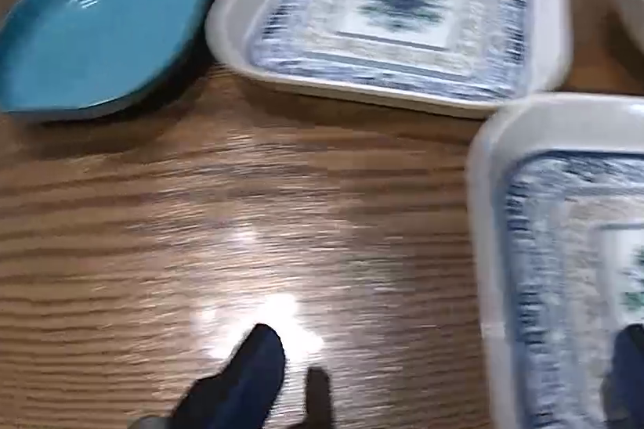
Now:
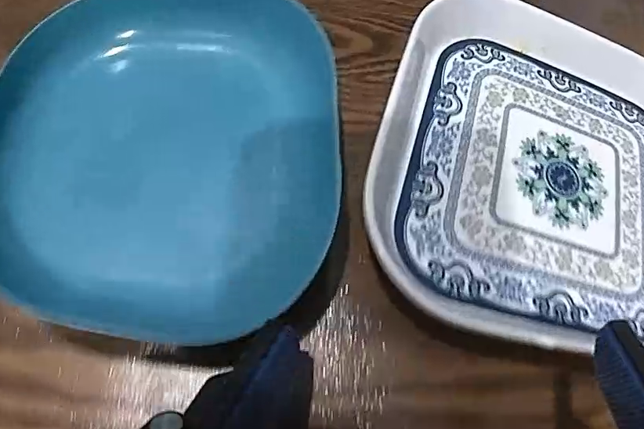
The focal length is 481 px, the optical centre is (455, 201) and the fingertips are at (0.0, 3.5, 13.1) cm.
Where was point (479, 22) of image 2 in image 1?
out of view
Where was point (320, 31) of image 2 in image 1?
out of view
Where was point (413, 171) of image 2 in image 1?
[267, 13]
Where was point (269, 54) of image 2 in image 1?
out of view
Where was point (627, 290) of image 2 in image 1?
[461, 73]
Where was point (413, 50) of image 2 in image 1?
out of view
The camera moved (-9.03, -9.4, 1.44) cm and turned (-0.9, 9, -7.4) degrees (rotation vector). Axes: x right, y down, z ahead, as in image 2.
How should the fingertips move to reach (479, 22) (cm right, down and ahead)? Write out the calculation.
Match in image 1: out of view, so can't triangulate
Estimated depth ≈ 20.8 cm
Right of the camera ≈ 1.1 cm
Down from the camera ≈ -8.2 cm
Offset = (right, down, depth) - fingertips = (1.1, -8.2, 20.8) - (0.0, 3.5, 13.1) = (1.1, -11.7, 7.7) cm
Is that point where the fingertips would close? no
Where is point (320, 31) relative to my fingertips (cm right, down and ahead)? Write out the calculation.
Match in image 1: out of view, so can't triangulate
Estimated depth ≈ 15.3 cm
Right of the camera ≈ -4.6 cm
Down from the camera ≈ -5.8 cm
Offset = (right, down, depth) - fingertips = (-4.6, -5.8, 15.3) - (0.0, 3.5, 13.1) = (-4.6, -9.3, 2.2) cm
Is that point where the fingertips would close? no
